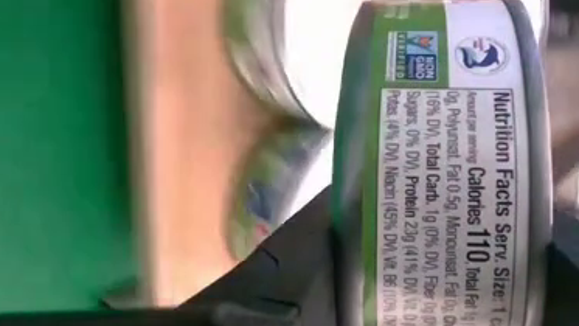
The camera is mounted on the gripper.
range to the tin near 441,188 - 7.5 cm
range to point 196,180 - 20.3 cm
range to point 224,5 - 18.9 cm
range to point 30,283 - 21.8 cm
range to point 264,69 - 18.4 cm
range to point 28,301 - 22.0 cm
